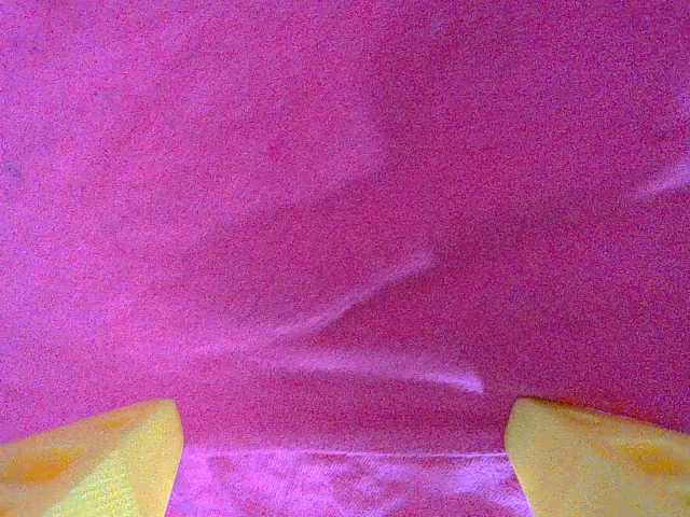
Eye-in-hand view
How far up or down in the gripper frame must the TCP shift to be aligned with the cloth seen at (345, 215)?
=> up: 1.7 in
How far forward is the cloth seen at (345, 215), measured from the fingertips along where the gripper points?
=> 0.5 in
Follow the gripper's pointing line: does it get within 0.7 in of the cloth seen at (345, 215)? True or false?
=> false
